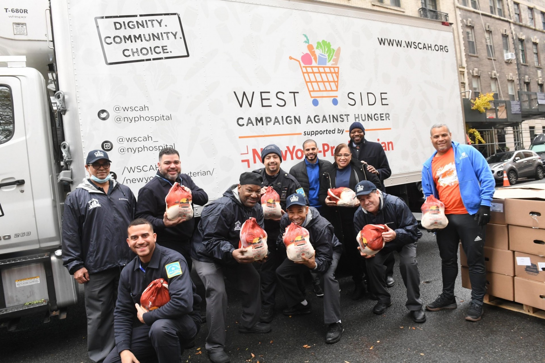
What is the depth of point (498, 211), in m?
3.873
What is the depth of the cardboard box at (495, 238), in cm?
389.3
